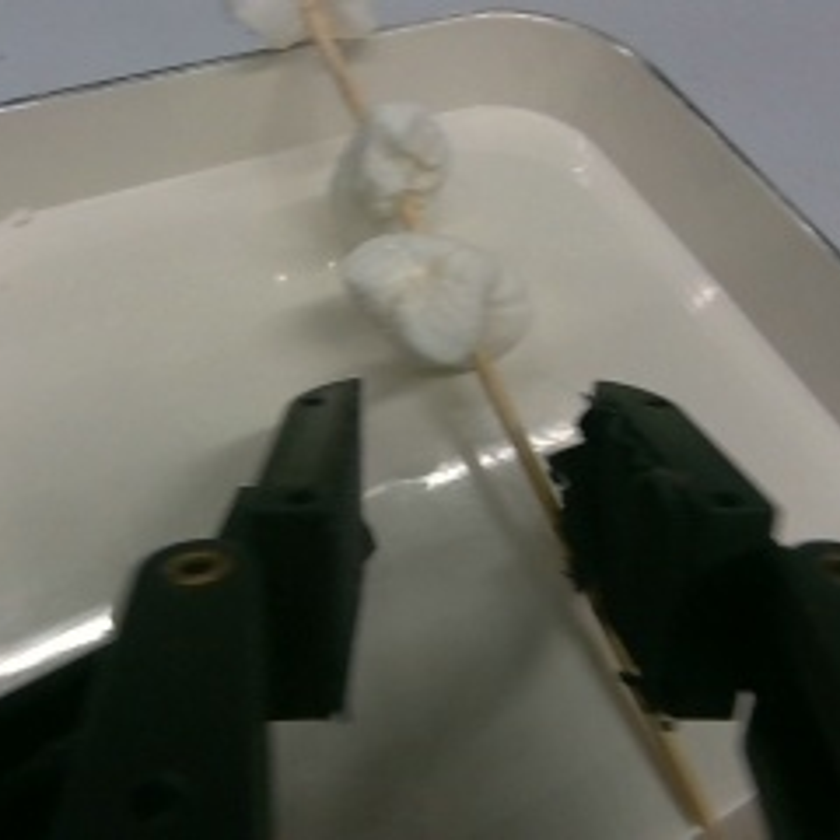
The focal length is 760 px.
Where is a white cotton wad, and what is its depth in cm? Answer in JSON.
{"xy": [435, 288], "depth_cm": 10.8}
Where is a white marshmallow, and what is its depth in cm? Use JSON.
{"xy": [397, 152], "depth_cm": 11.7}
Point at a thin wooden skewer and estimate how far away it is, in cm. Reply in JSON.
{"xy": [659, 743], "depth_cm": 9.9}
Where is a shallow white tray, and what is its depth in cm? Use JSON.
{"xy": [78, 313], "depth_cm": 12.8}
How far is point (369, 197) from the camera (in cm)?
12.2
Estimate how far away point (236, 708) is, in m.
0.050
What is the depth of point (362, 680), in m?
0.102
